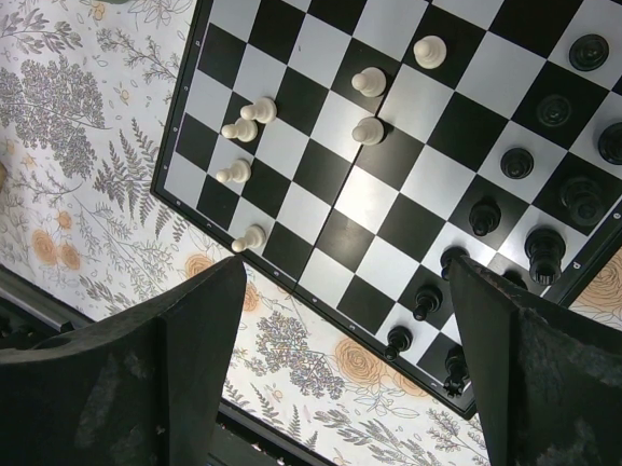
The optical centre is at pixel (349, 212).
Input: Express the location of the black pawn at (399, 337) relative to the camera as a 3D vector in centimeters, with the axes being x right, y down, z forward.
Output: (3.1, 7.8, 26.4)
